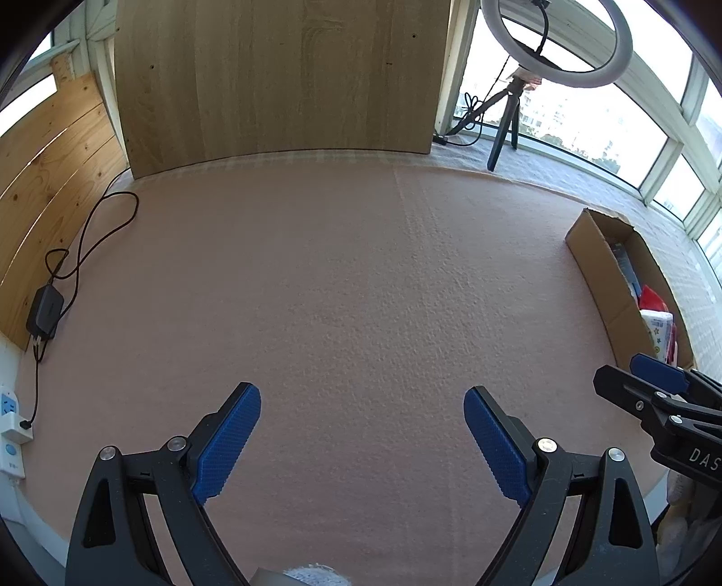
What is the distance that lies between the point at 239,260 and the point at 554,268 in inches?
14.54

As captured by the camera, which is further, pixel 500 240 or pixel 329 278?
pixel 500 240

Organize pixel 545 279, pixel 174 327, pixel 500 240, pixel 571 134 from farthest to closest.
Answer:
pixel 571 134
pixel 500 240
pixel 545 279
pixel 174 327

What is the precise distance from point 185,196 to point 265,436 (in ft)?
1.116

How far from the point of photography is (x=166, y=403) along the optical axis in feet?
0.584

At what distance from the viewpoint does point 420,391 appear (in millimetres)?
205

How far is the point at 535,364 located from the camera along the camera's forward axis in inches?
8.69

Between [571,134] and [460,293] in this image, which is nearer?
[460,293]

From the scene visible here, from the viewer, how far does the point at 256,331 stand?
8.68 inches

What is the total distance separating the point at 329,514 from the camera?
152 mm

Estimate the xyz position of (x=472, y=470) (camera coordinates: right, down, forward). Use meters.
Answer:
(0.083, 0.123, 0.172)

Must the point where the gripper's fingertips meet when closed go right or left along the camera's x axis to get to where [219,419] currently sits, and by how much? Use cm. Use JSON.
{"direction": "left", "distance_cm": 4.8}

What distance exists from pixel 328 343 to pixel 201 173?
1.165ft

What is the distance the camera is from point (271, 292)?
9.48 inches

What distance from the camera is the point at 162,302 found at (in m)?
0.226

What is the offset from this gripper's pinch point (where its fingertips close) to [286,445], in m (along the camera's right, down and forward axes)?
(-0.054, 0.064, 0.045)

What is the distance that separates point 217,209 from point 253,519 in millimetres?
332

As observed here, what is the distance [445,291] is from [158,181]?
1.563ft

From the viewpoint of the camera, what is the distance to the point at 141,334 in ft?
0.677

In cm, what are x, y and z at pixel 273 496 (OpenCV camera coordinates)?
(-6.3, 13.3, 15.5)

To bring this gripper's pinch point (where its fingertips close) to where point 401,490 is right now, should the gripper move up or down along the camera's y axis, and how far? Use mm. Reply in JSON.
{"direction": "down", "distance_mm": 94}

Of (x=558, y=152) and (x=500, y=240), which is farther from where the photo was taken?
(x=558, y=152)

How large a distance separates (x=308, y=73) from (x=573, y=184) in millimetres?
589

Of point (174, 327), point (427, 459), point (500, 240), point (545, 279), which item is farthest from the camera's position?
point (500, 240)

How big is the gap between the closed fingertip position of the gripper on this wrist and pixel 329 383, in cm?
8.0

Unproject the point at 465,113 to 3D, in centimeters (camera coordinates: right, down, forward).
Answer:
(19.5, -36.8, 40.7)

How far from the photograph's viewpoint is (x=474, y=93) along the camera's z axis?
38.7 cm
